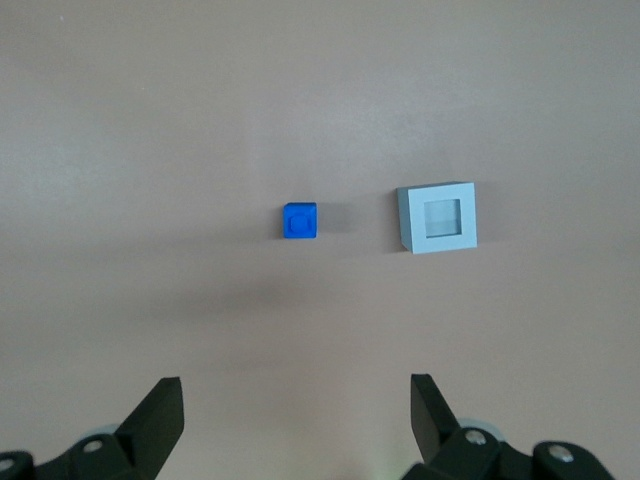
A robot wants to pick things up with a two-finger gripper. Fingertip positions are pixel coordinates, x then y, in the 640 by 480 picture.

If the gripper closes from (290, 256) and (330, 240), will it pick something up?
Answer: No

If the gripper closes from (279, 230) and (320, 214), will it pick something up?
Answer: Yes

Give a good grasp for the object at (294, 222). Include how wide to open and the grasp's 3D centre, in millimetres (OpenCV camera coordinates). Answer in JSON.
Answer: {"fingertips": [[278, 220], [322, 220]], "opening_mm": 65, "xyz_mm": [-34, -29, 559]}

